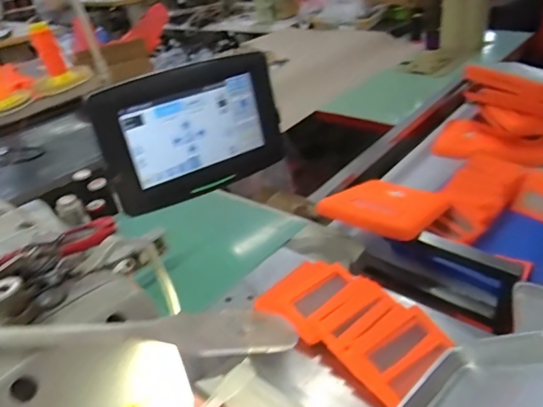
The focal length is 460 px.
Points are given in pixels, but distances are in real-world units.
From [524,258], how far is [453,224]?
0.132 meters

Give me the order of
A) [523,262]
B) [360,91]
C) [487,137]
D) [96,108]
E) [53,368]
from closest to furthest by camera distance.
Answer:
[53,368]
[96,108]
[523,262]
[487,137]
[360,91]

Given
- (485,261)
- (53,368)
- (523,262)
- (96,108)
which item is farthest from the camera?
(523,262)

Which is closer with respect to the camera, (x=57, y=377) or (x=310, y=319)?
(x=57, y=377)

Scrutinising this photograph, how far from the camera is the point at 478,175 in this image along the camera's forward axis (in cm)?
95.2

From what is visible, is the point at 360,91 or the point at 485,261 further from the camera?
the point at 360,91

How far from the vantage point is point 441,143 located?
1134mm

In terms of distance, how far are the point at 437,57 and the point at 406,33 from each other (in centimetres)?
29.2

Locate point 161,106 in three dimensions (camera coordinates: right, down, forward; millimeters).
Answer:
(-113, -100, 476)

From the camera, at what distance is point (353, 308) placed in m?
0.532

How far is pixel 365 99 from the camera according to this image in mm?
1773

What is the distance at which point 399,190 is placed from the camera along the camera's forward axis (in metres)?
0.886

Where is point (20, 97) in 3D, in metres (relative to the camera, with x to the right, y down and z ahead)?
(-0.485, -0.205, 0.895)

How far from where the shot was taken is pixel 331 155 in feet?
6.330

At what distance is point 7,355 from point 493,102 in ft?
3.723

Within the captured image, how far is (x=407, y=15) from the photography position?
1760 millimetres

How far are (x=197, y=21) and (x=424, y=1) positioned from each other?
127.8 cm

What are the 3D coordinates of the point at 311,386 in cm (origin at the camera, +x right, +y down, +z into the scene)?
(4.1, 18.9, 47.9)

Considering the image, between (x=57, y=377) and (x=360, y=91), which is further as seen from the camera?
(x=360, y=91)

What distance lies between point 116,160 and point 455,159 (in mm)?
884

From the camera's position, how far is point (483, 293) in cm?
76.9

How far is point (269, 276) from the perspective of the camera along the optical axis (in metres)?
0.691

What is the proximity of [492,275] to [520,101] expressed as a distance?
0.514 metres
